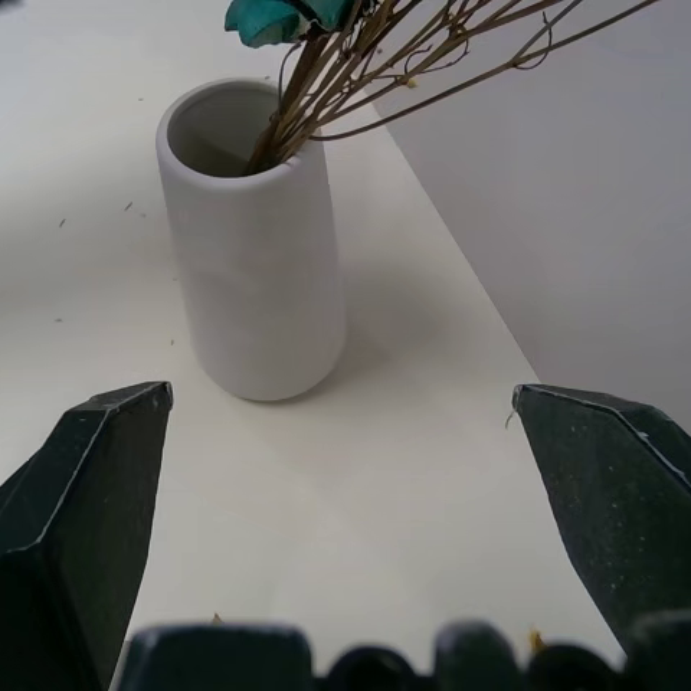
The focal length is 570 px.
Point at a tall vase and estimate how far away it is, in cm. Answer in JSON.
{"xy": [255, 241], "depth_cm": 20.5}
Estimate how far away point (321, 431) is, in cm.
28.9
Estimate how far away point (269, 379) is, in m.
0.276
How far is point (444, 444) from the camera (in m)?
0.286
